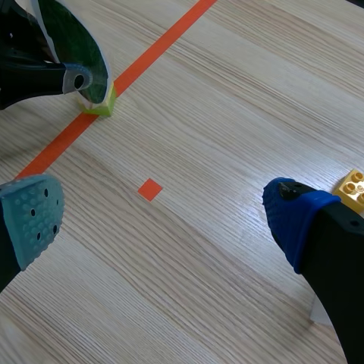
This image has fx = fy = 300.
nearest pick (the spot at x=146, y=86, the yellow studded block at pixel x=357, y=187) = the yellow studded block at pixel x=357, y=187
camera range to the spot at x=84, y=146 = 0.337 metres
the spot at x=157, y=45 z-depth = 0.391 metres
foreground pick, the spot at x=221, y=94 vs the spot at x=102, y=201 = the spot at x=102, y=201
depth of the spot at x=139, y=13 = 0.412 metres
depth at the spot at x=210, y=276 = 0.284 metres
